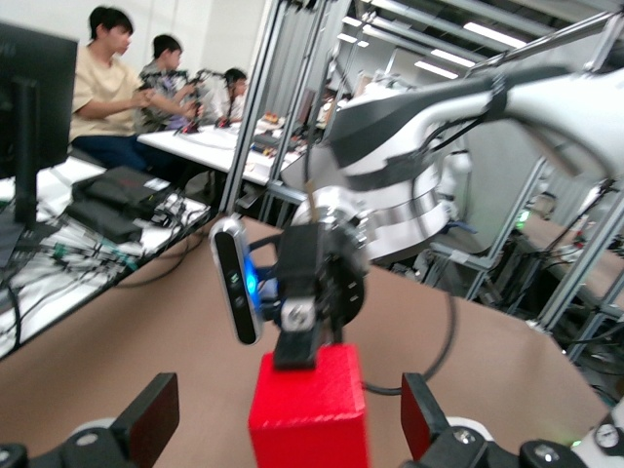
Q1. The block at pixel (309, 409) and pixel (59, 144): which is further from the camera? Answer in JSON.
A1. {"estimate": "pixel (59, 144)"}

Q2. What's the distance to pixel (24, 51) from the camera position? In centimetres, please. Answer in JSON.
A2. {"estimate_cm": 78.6}

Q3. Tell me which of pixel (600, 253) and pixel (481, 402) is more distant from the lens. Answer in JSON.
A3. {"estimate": "pixel (600, 253)"}

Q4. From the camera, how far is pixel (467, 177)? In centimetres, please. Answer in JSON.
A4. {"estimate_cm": 240.8}

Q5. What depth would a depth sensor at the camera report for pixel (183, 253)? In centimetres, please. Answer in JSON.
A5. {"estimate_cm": 99.0}

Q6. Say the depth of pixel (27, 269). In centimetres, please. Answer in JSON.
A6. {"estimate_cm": 73.7}

